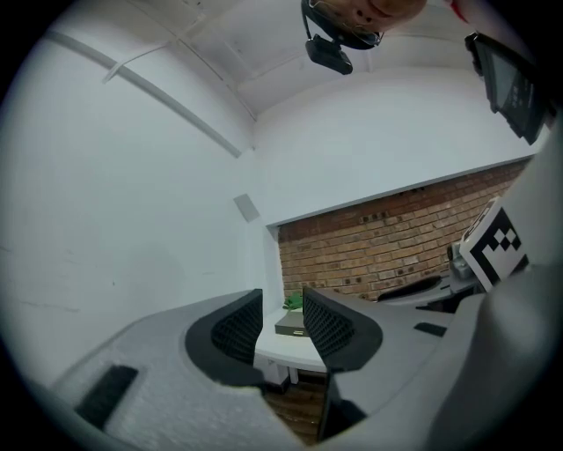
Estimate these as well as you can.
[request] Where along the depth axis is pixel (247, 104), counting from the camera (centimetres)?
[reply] 143 centimeters.
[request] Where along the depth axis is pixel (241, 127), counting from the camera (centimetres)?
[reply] 126 centimeters.
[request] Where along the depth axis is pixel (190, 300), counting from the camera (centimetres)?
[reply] 53 centimeters.
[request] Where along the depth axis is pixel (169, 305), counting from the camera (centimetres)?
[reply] 44 centimeters.
